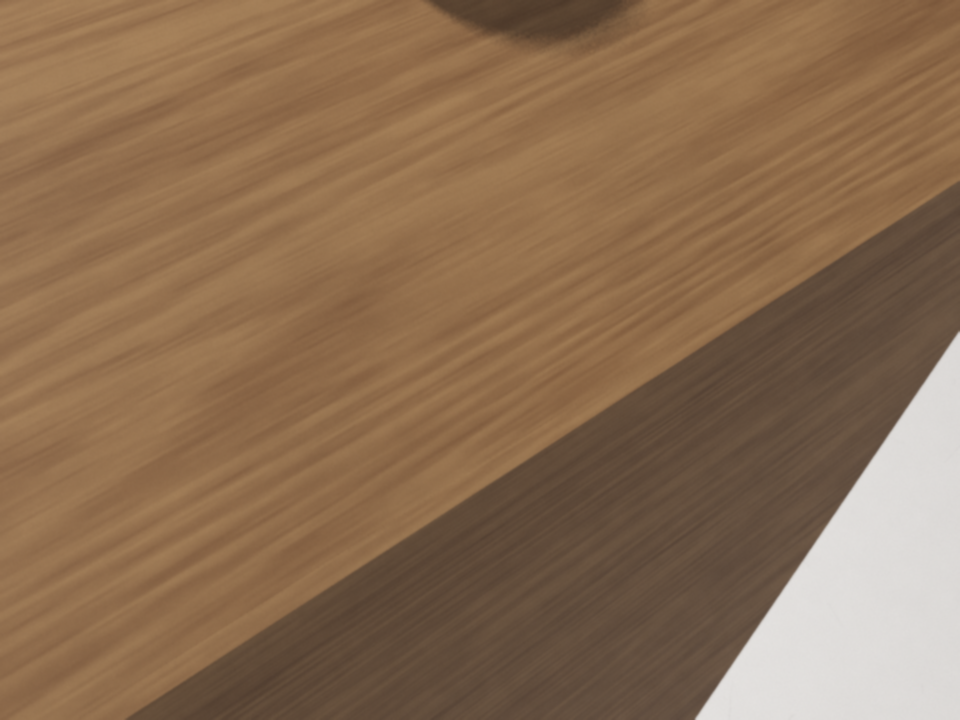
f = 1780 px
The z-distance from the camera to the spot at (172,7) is 0.380 m.
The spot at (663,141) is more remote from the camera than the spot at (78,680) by 0.118 m.
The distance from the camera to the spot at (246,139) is 0.360 m.
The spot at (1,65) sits 0.356 m from the camera.
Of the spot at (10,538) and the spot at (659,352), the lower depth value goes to the spot at (10,538).
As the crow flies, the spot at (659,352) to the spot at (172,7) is 0.128 m.
